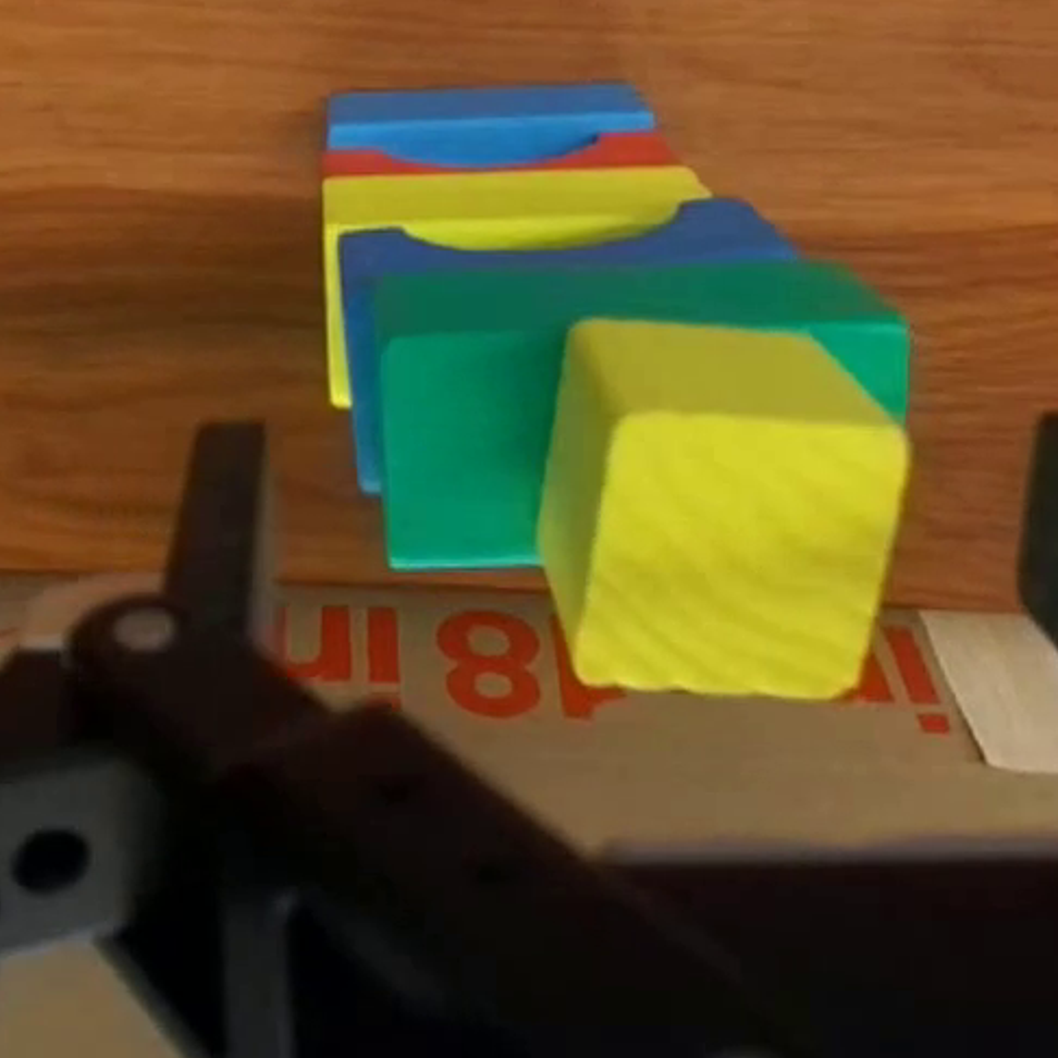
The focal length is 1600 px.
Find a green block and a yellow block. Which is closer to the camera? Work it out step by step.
Green block: at (464, 325), depth ≈ 18.3 cm
Yellow block: at (726, 456), depth ≈ 15.0 cm
Comparison: 15.0 < 18.3
Answer: yellow block
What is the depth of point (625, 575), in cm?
15.5
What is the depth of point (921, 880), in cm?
9.5
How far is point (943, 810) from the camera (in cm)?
32.5
